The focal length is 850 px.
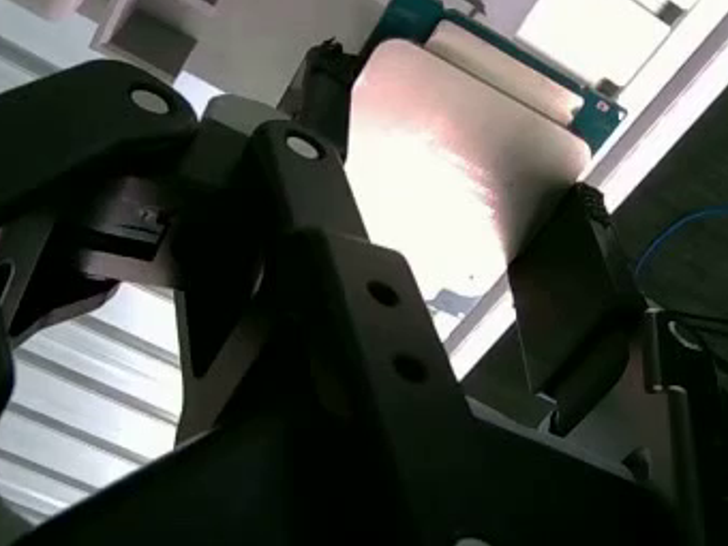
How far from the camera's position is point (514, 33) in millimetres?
333

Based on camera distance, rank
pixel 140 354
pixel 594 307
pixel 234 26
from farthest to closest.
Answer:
pixel 140 354 → pixel 234 26 → pixel 594 307

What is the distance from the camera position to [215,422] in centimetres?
9.8

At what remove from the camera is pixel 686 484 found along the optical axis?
0.087 meters

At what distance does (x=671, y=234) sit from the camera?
1.341 m

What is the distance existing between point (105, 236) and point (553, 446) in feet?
0.193

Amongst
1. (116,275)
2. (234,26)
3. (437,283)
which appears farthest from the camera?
(234,26)

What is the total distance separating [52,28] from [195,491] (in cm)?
32.0

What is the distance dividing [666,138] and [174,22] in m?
0.214

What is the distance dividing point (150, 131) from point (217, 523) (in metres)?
0.053

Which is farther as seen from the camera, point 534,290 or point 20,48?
point 20,48

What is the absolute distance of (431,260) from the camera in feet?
0.515

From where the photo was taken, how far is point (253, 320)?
0.320ft

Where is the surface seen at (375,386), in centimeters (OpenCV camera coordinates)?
(0.1, 1.0, 7.6)

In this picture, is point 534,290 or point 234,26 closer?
point 534,290

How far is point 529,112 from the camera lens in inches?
5.79

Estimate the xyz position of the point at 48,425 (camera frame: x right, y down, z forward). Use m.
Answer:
(-0.174, 0.084, 0.475)

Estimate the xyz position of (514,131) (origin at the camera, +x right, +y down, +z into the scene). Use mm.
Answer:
(26, -25, 147)

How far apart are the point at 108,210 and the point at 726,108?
127.9 centimetres

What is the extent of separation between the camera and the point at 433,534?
0.065m

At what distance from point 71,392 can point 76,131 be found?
394mm

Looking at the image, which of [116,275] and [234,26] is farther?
[234,26]

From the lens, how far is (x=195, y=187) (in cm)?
10.5
